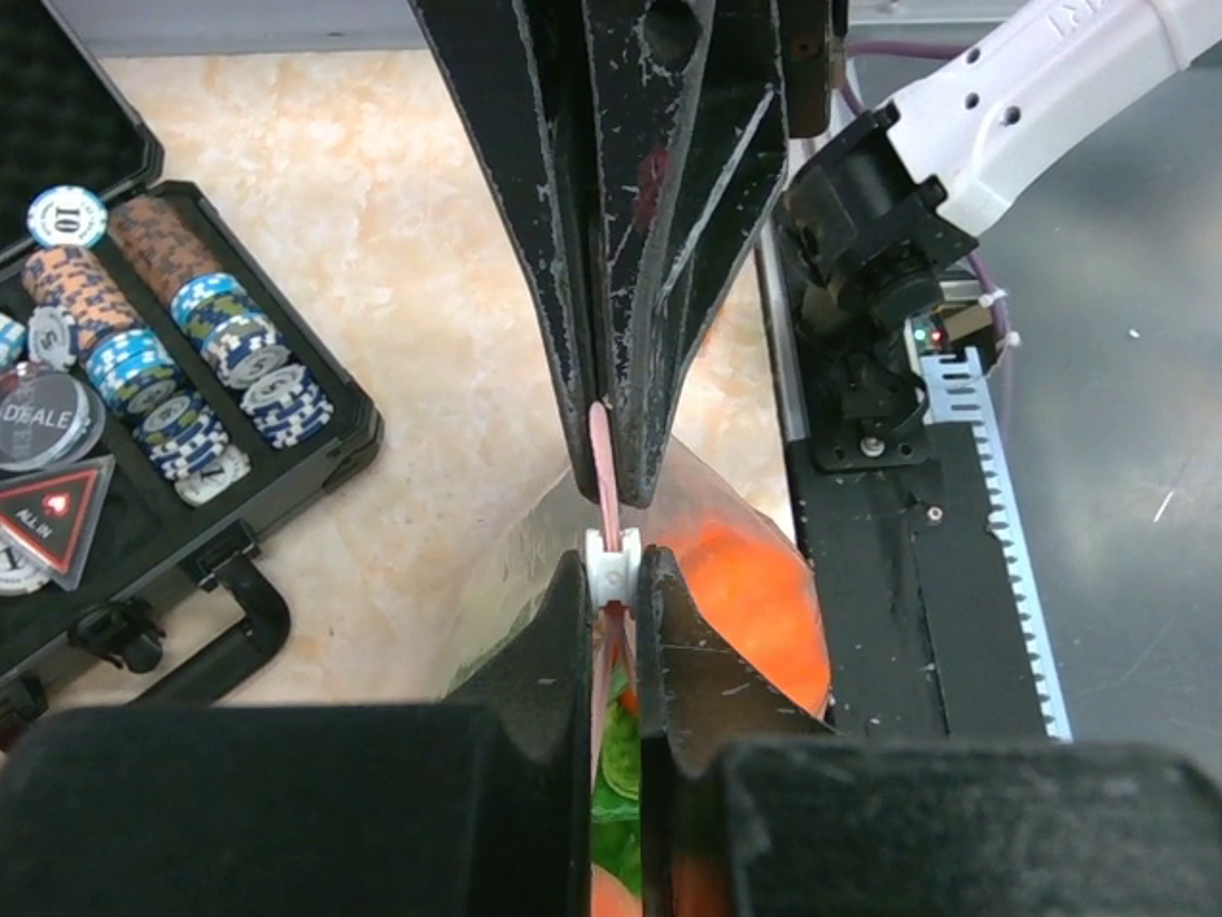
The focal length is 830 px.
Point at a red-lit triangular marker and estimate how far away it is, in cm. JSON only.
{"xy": [43, 507], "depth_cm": 41.3}
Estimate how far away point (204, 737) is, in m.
0.034
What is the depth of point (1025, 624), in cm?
46.2
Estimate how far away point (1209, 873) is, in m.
0.030
